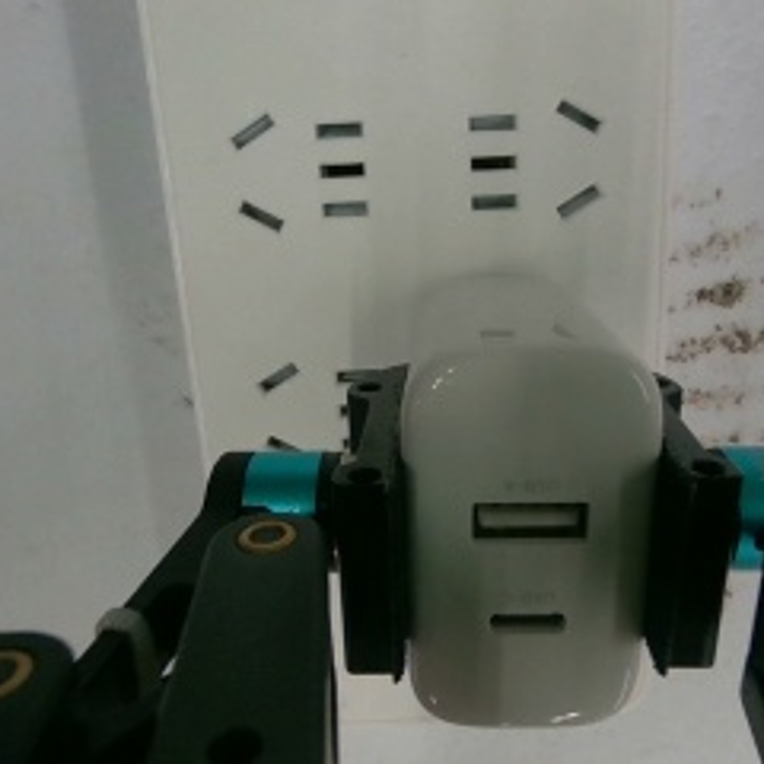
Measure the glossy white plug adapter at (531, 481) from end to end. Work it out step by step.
Real size ~ 6.9 cm
Edge pixels: (531, 281), (531, 724)
Size in pixels = 724 - 281 = 443 px
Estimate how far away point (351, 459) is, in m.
0.084
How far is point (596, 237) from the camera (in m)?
0.119
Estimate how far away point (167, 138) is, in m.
0.115
